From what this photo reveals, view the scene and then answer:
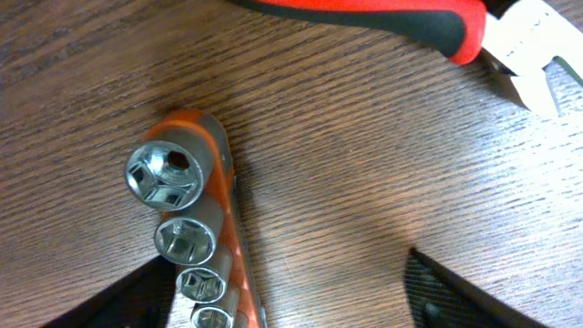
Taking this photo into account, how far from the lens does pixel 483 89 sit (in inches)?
2.83

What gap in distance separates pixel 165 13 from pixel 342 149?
5.3cm

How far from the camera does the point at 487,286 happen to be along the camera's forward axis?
10.0 centimetres

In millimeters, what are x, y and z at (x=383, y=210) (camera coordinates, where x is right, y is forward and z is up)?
(27, 87, -14)

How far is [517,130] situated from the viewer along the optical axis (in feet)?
0.250

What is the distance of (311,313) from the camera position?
4.16 inches

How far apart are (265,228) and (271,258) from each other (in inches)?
0.47

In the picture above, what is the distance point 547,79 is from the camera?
0.064 metres

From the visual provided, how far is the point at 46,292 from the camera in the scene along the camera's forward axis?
0.102 meters

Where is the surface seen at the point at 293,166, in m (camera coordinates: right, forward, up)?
(0.000, 0.081, 0.000)

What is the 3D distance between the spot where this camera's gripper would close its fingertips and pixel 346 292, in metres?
0.023

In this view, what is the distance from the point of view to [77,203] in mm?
86

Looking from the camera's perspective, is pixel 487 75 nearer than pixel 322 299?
Yes

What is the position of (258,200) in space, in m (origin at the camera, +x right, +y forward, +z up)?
(-0.010, 0.086, -0.010)

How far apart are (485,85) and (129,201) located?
100 millimetres

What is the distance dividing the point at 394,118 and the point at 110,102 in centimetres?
7.2

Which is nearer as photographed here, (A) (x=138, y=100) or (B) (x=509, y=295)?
(A) (x=138, y=100)

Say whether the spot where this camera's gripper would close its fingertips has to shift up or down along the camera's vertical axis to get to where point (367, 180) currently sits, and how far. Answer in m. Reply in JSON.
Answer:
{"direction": "up", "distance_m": 0.029}

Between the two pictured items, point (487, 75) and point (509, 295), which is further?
point (509, 295)

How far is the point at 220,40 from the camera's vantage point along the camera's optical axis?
6.7 cm

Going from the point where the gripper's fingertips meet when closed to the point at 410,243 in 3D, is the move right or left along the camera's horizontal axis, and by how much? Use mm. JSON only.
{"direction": "right", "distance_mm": 38}

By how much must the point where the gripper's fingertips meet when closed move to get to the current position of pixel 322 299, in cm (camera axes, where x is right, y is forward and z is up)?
(1.1, 0.7, -1.3)

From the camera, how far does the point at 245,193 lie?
0.278 feet

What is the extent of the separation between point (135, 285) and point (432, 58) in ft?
0.295
